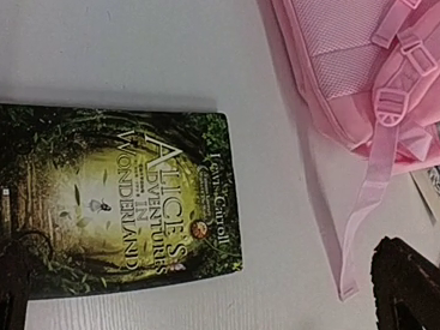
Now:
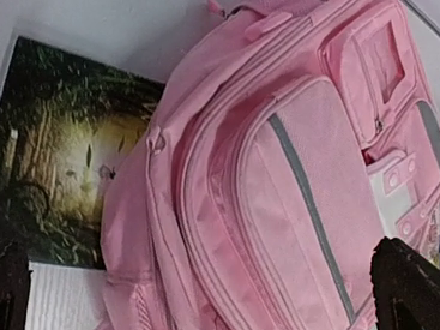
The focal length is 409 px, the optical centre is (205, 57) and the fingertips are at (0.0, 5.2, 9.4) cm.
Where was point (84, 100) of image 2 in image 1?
[61, 145]
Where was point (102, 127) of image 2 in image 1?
[83, 166]
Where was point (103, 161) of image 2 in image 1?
[92, 196]
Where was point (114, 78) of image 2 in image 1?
[84, 118]
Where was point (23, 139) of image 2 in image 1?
[15, 195]
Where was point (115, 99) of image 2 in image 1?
[90, 137]
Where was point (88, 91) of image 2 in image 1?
[62, 137]
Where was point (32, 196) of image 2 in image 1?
[35, 242]
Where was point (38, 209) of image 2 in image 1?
[43, 252]
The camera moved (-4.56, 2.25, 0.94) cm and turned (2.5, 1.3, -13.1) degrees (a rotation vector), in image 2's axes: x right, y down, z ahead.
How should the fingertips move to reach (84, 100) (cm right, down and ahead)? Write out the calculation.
Same point in image 1: (61, 145)
Lens distortion: too large to triangulate
Depth ≈ 28.5 cm
Right of the camera ≈ -8.7 cm
Down from the camera ≈ 3.1 cm
Offset = (right, down, depth) - fingertips = (-8.7, 3.1, 28.5) - (0.0, 5.2, 9.4) = (-8.7, -2.1, 19.1) cm
Would the fingertips close on that exact spot? no
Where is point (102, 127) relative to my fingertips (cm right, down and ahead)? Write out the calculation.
Same point in image 1: (83, 166)
Lens distortion: too large to triangulate
Depth ≈ 28.8 cm
Right of the camera ≈ -7.5 cm
Down from the camera ≈ 5.1 cm
Offset = (right, down, depth) - fingertips = (-7.5, 5.1, 28.8) - (0.0, 5.2, 9.4) = (-7.5, -0.1, 19.4) cm
Would the fingertips close on that exact spot? no
